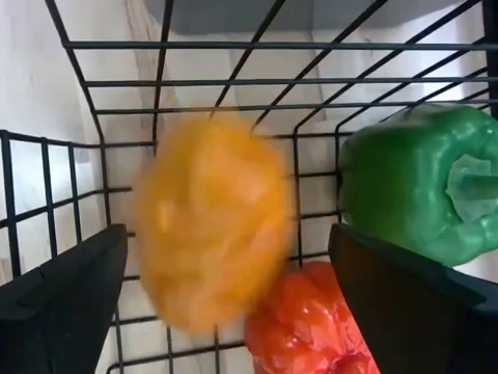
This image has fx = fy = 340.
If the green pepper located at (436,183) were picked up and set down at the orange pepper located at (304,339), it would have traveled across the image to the left.
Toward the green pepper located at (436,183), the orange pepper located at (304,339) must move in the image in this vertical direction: up.
